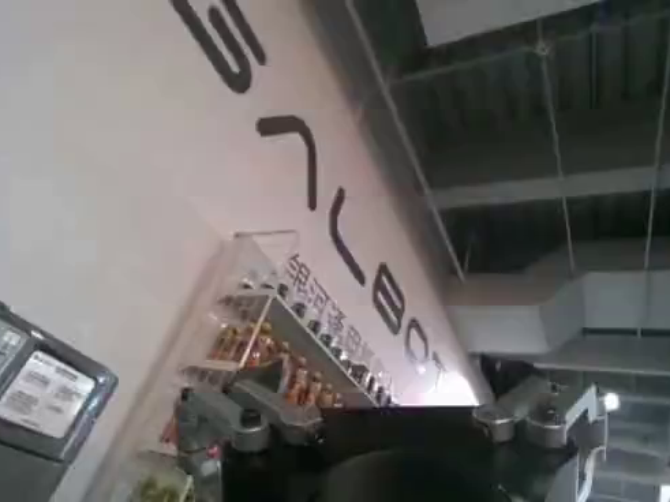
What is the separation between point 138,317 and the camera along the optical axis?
1610mm

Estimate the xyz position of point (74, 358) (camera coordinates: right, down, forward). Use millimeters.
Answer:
(-354, 146, 620)

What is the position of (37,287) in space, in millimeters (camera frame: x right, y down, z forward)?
(-868, 106, 1341)

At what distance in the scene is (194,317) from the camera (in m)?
1.787

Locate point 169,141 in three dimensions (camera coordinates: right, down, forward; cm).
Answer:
(-64.0, -42.6, 177.4)

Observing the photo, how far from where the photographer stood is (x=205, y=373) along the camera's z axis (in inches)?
65.40

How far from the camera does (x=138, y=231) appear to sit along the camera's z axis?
163.4 cm

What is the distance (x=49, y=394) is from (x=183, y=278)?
1.219 metres

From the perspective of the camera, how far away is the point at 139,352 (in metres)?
1.599

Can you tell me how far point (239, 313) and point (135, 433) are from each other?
21.66 inches

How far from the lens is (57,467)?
59.5 centimetres

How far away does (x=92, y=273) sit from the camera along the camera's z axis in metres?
1.482

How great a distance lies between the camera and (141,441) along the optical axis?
1.536 m

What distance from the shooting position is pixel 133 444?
152.7 centimetres

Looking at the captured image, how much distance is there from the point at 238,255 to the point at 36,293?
78.9cm

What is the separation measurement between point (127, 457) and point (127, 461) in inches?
0.51

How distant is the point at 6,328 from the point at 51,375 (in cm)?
8.4

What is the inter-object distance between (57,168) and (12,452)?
1.100 m
